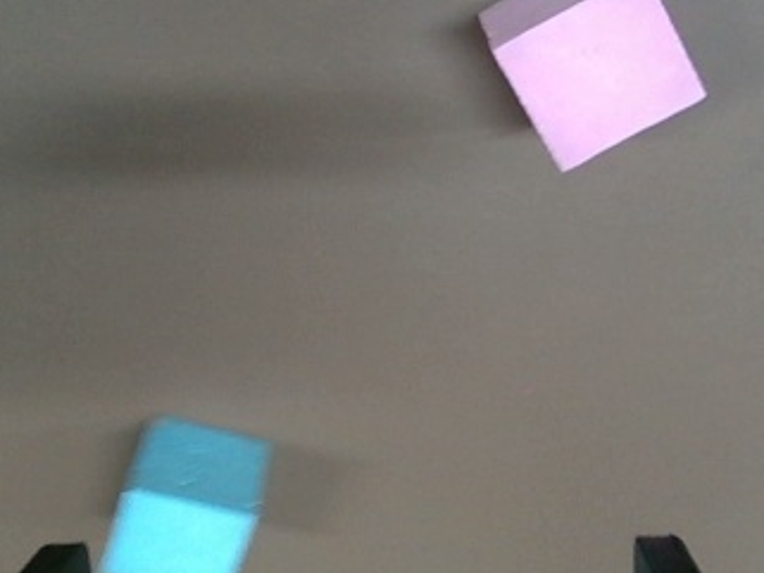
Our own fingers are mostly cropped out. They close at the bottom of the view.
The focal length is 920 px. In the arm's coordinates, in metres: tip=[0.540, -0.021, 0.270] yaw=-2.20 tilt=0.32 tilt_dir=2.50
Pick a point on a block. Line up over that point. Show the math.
Block: pixel (589, 46)
Spot straight below the gripper: (396, 86)
Error right in the picture ≈ 0.075 m
Error up in the picture ≈ 0.033 m
Picture right, in the arm's axes = (cos(yaw), sin(yaw)) = (cos(-2.20), sin(-2.20)) = (-0.589, -0.808)
Picture up, in the arm's axes = (-sin(yaw), cos(yaw)) = (0.808, -0.589)
Move = error right × picture right + error up × picture up = 0.075 × (-0.589, -0.808) + 0.033 × (0.808, -0.589) = (-0.018, -0.080) m
Target = tip + move = (0.540, -0.021) + (-0.018, -0.080) = (0.522, -0.101) m
Distance to move = √((-0.018)² + (-0.080)²) = 0.082 m
Already lined up (within 0.02 m)? 0.082 ≥ 0.02, so no
